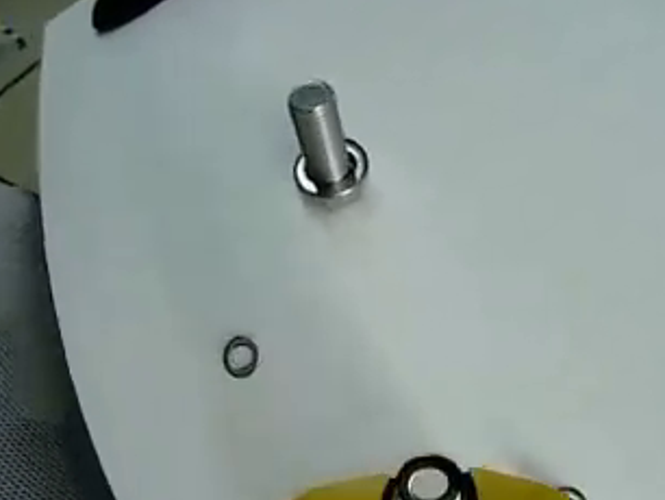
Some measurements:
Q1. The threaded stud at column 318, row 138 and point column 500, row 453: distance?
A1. 15.3 cm

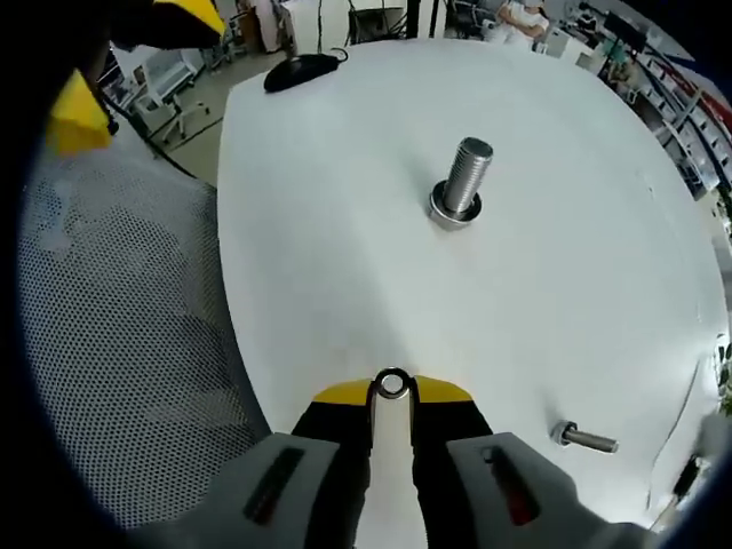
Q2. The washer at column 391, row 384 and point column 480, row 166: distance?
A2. 12.8 cm

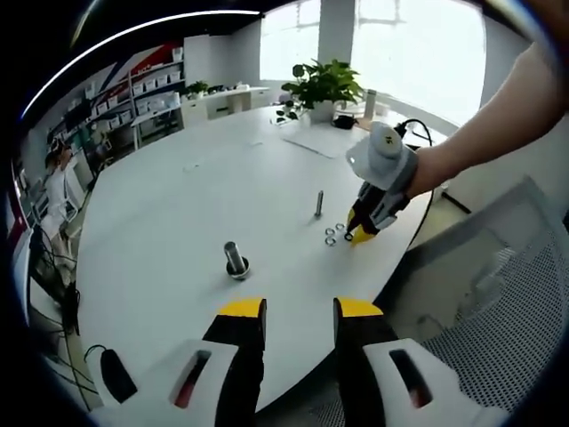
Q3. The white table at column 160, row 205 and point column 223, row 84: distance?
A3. 546.2 cm

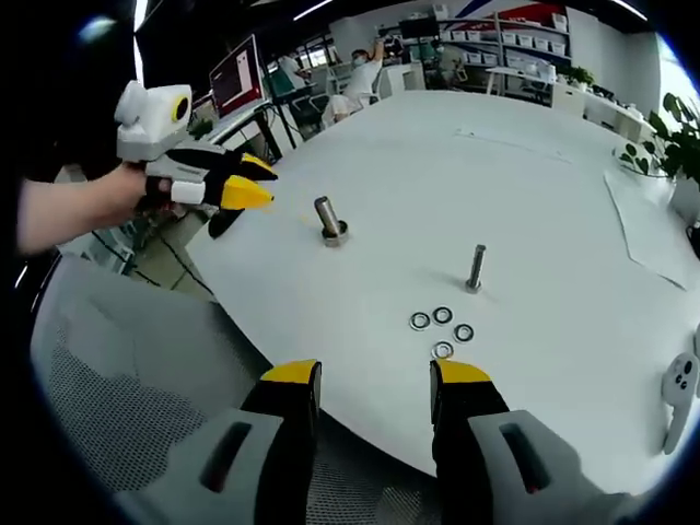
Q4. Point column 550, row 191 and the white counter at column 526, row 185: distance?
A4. 4.6 cm

